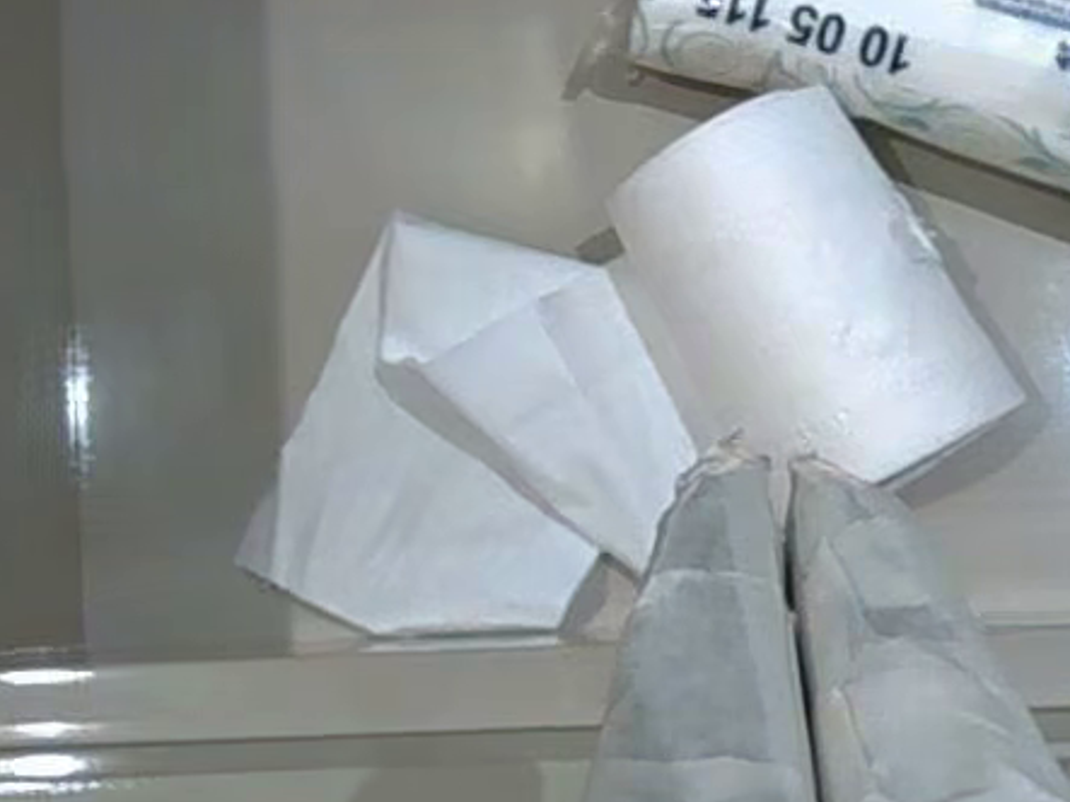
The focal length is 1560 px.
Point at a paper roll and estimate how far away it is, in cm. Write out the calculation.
Pixel: (832, 353)
Edges: (693, 133), (896, 476)
Size in pixels = √((896 - 693)² + (476 - 133)²) = 399 px
Real size ≈ 10.0 cm
Depth = focal length · real size / size in pixels = 1560 · 10.0 / 399 = 39.1 cm
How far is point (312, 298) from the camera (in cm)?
44.6
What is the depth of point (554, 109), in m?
0.446
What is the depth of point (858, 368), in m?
0.391
